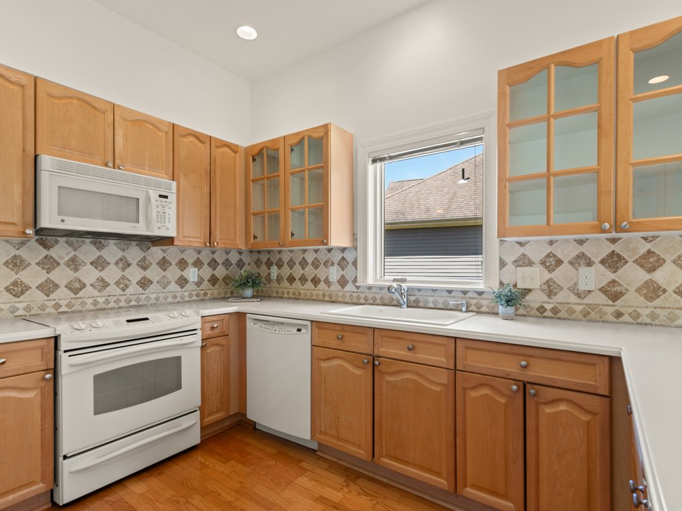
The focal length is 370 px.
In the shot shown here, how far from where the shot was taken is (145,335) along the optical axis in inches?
87.5

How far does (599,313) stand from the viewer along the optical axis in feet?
6.36

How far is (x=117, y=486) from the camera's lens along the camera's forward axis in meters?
2.09

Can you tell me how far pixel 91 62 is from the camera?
261cm

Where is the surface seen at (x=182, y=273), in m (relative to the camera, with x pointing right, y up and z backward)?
(-1.33, -0.16, -3.16)

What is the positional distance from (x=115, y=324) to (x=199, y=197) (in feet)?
3.90

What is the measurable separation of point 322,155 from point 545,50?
1.51 metres

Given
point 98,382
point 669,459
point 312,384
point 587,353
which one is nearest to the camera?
point 669,459

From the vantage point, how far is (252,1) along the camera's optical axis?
2.60 m

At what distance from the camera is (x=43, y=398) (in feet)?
6.13

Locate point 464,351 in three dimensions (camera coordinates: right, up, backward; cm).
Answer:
(60, -47, -180)

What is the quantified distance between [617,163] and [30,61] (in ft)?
10.8

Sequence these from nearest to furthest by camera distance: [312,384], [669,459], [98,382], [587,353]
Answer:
[669,459] < [587,353] < [98,382] < [312,384]

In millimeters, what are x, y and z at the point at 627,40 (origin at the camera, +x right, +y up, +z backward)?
(1268, 953, -1672)

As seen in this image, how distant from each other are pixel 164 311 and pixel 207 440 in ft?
3.18

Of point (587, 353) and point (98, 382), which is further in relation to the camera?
point (98, 382)

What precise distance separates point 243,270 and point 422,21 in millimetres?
2553

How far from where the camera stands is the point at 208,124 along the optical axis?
11.1 feet

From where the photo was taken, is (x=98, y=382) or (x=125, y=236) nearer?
(x=98, y=382)

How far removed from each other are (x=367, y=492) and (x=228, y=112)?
10.8 feet

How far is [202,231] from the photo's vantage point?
2.95 m

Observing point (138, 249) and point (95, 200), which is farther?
point (138, 249)

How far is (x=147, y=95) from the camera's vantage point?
9.62 feet
